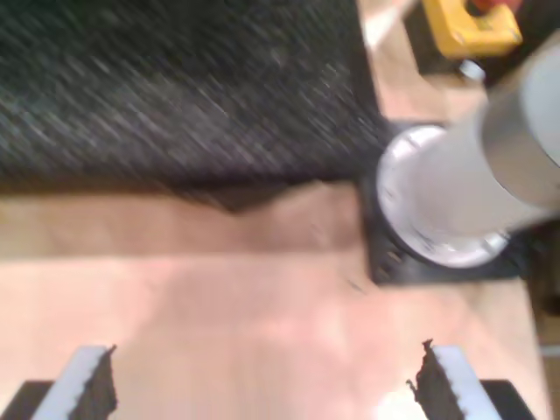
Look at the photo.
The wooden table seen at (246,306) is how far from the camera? 38.7 cm
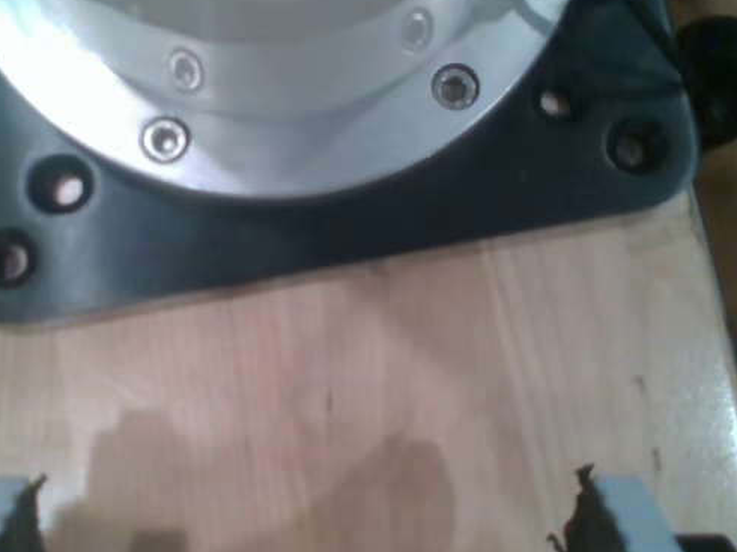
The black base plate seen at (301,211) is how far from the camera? 17.6 cm
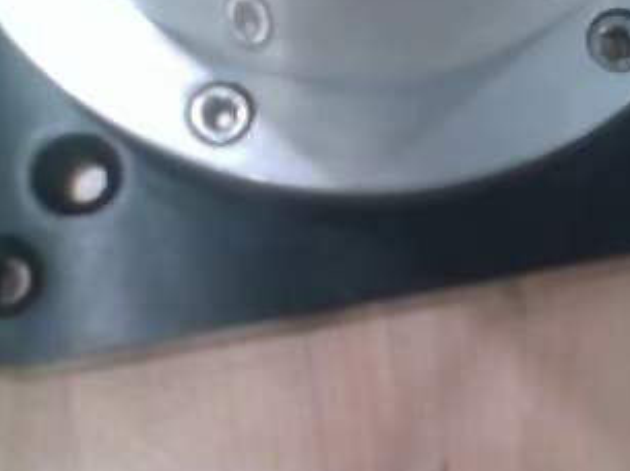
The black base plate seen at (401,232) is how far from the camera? 17.6 cm
